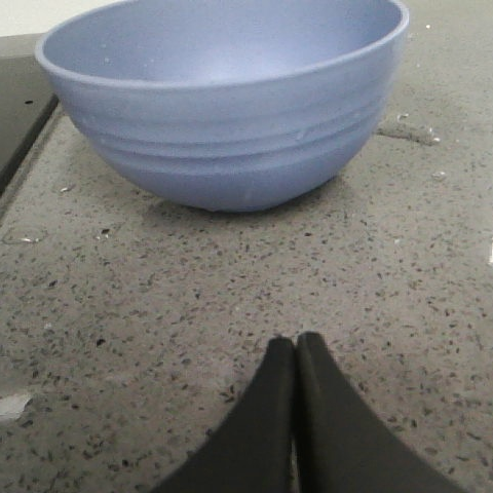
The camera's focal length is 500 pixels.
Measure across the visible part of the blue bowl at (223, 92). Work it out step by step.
True span ≈ 12.0 cm
Opposite edges: (63, 105), (384, 105)
Span in the image = 384 − 63 = 321 px
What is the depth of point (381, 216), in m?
0.219
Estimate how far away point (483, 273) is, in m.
0.186
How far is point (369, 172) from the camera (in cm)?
25.0
